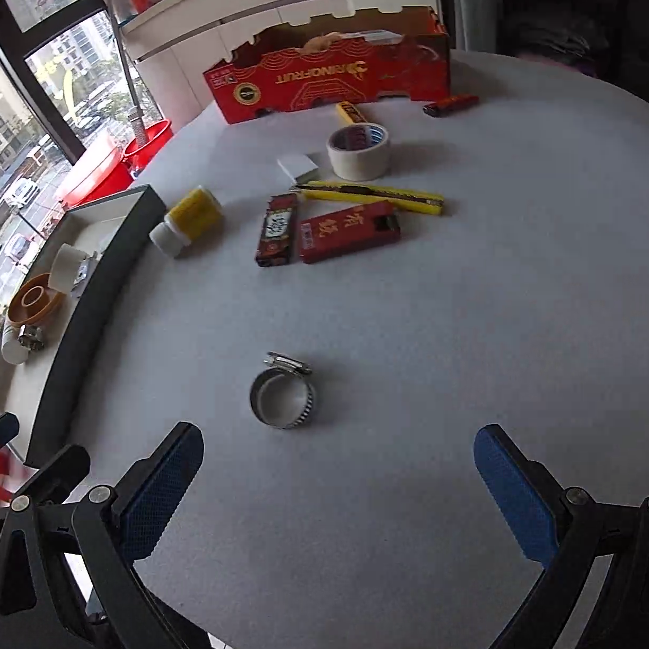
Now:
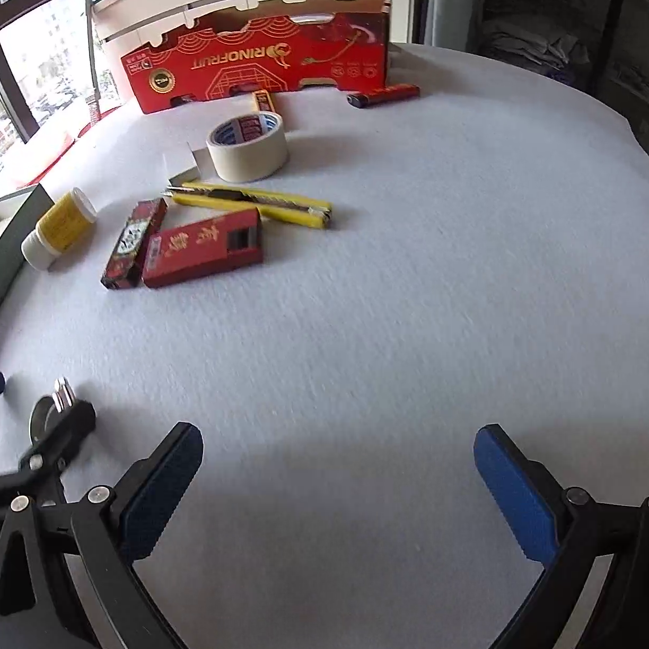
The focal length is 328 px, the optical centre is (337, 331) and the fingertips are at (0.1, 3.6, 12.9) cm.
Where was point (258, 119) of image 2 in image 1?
[363, 129]
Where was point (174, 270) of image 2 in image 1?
[330, 247]
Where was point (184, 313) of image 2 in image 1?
[341, 281]
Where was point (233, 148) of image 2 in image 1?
[354, 153]
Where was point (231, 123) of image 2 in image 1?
[342, 132]
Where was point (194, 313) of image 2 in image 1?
[351, 281]
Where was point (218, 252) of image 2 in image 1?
[367, 233]
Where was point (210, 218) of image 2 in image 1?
[349, 207]
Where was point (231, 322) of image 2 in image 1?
[387, 285]
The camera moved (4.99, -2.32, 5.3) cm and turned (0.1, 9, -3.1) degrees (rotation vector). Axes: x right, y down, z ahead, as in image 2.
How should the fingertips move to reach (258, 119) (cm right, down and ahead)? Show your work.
Match in image 1: (363, 129)
Lens distortion: too large to triangulate
Depth by eye ≈ 19.2 cm
Right of the camera ≈ -5.6 cm
Down from the camera ≈ -15.0 cm
From the fingertips = (right, down, depth) - fingertips = (-5.6, -15.0, 19.2) - (0.1, 3.6, 12.9) = (-5.7, -18.6, 6.3) cm
Would the fingertips close on that exact spot? no
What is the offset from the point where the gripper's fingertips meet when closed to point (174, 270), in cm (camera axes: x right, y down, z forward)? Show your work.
Match in image 1: (330, 247)
Lens distortion: too large to triangulate
Depth by eye ≈ 15.2 cm
Right of the camera ≈ -8.4 cm
Down from the camera ≈ -3.1 cm
From the fingertips = (right, down, depth) - fingertips = (-8.4, -3.1, 15.2) - (0.1, 3.6, 12.9) = (-8.5, -6.7, 2.3) cm
Would the fingertips close on that exact spot? no
